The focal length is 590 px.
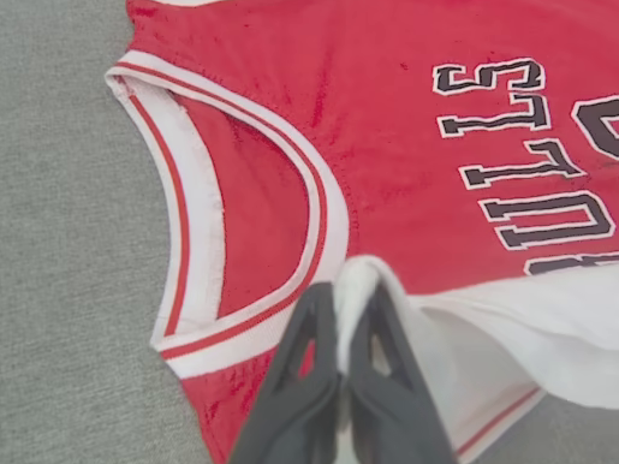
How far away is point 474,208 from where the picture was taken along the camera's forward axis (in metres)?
0.270

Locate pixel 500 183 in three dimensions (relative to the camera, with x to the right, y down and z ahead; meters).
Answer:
(0.093, -0.024, 0.280)

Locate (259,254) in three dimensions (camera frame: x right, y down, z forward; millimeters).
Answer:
(-20, 9, 249)

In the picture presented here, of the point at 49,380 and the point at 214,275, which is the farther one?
the point at 214,275

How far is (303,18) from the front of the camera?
33.8 cm

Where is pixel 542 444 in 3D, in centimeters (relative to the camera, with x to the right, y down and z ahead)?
(9.1, 8.3, 21.9)

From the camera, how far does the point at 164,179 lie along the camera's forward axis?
269 mm

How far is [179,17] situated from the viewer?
0.325 meters

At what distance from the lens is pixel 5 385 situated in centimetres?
21.7

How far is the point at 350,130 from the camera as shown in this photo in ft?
0.961

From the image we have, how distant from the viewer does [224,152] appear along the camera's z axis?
10.92 inches

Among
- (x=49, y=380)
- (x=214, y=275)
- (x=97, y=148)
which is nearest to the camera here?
(x=49, y=380)

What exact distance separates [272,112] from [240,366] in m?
0.131

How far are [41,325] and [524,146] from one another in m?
0.233

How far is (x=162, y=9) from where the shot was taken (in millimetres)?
327

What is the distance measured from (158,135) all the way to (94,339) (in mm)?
102

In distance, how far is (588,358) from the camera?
0.455 ft

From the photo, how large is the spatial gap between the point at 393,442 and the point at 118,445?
6.52 inches

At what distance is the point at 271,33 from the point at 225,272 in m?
0.152

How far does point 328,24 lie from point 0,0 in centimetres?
18.0

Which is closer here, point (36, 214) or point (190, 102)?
point (36, 214)

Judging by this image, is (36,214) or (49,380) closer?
(49,380)

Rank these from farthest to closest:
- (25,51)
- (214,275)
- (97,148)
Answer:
(25,51), (97,148), (214,275)
